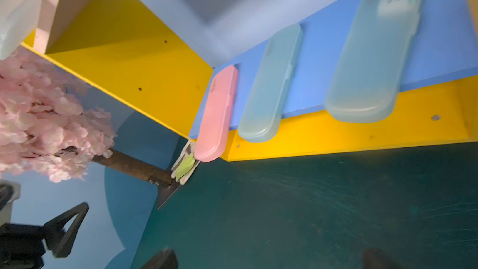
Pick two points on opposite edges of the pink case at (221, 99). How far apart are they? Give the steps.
True size ≈ 21.8 cm
Endpoints: (206, 162), (230, 65)
Apparent size = sqrt((230 - 206)^2 + (162 - 65)^2) = 100 px
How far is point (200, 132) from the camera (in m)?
0.41
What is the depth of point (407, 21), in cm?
22.1
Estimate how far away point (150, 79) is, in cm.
41.4
